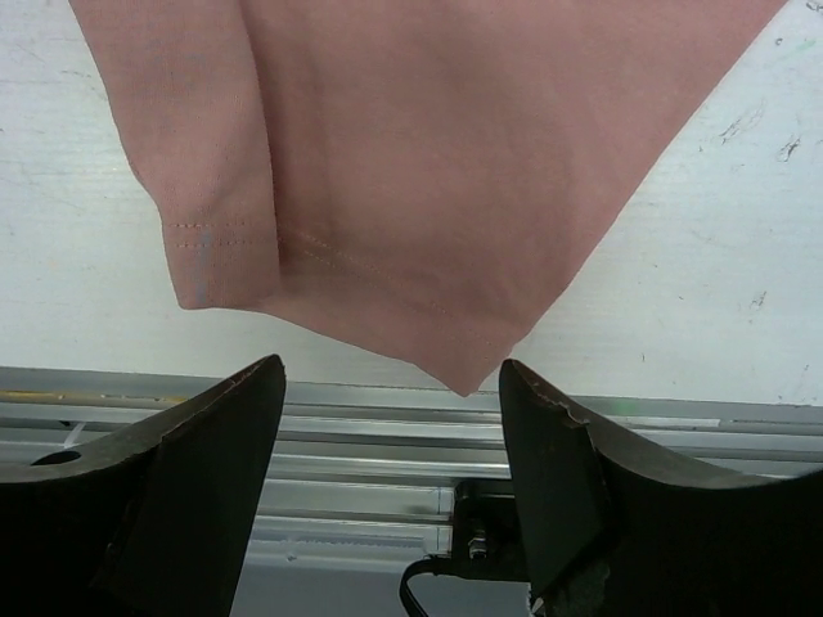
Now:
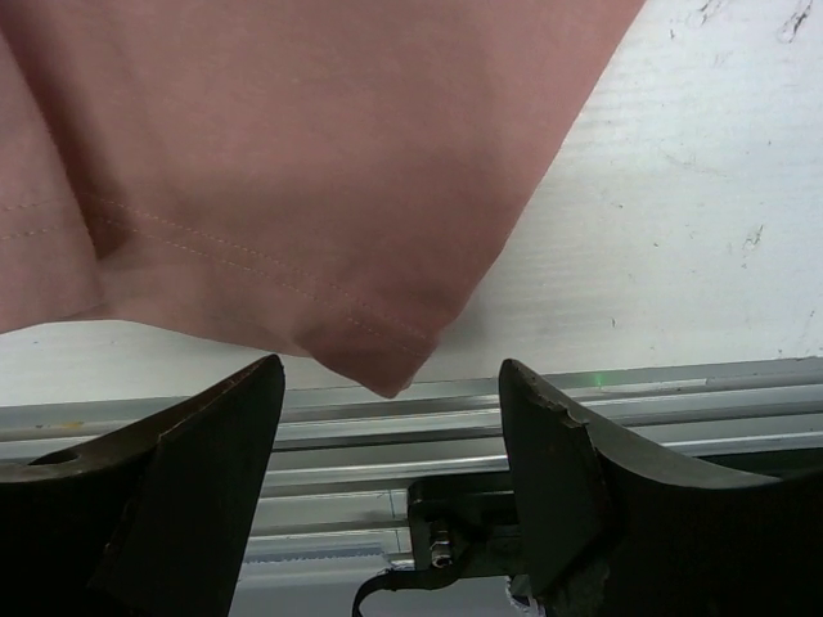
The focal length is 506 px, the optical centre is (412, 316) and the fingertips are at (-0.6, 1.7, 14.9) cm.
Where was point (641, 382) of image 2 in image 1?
[662, 416]
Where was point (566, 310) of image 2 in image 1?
[606, 343]
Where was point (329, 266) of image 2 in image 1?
[433, 288]
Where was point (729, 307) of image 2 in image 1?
[738, 355]
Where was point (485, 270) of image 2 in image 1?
[553, 300]
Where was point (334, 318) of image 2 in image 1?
[429, 327]
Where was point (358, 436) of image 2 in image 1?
[420, 437]
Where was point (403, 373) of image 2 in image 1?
[477, 376]
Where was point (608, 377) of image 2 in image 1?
[634, 405]
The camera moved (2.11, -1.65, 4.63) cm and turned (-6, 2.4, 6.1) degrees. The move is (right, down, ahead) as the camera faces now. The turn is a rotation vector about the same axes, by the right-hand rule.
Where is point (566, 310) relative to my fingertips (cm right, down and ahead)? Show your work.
Match in image 1: (606, 343)
Lens distortion: small
Corrected for the turn = (606, 343) rotated by (6, -2.4, -6.1) degrees = (581, 271)
Disparity in y = 271 − 310 = -39 px
Pixels from centre = 271 − 316 = -45 px
Depth = (focal length × move down − pixels from centre × move ahead) ÷ disparity = (506 × (-1.65) − (-45) × 4.63) ÷ (-39) = (-834.9 − (-208.35)) ÷ (-39) = -626.55 ÷ (-39) = 16.1 cm
Right of the camera = (x − centre x) × depth ÷ focal length = (566 − 412) × 16.1 ÷ 506 = 4.9 cm
Down from the camera = (y − centre y) × depth ÷ focal length = (310 − 316) × 16.1 ÷ 506 = -0.2 cm
Offset = (right, down, depth) − fingertips = (4.9, -0.2, 16.1) − (-0.6, 1.7, 14.9) = (5.5, -1.9, 1.2) cm
Would closing now pinch that exact spot? no
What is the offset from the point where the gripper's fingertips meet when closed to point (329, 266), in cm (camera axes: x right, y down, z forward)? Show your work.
Match in image 1: (433, 288)
Lens distortion: small
Corrected for the turn = (433, 288) rotated by (6, -2.4, -6.1) degrees = (406, 234)
Disparity in x = 406 − 329 = 77 px
Pixels from centre = 406 − 412 = -6 px
Depth = (focal length × move right − pixels from centre × move ahead) ÷ disparity = (506 × 2.11 − (-6) × 4.63) ÷ 77 = (1067.66 − (-27.78)) ÷ 77 = 1095.44 ÷ 77 = 14.2 cm
Right of the camera = (x − centre x) × depth ÷ focal length = (329 − 412) × 14.2 ÷ 506 = -2.3 cm
Down from the camera = (y − centre y) × depth ÷ focal length = (266 − 316) × 14.2 ÷ 506 = -1.4 cm
Offset = (right, down, depth) − fingertips = (-2.3, -1.4, 14.2) − (-0.6, 1.7, 14.9) = (-1.7, -3.1, -0.7) cm
Would closing now pinch that exact spot? no
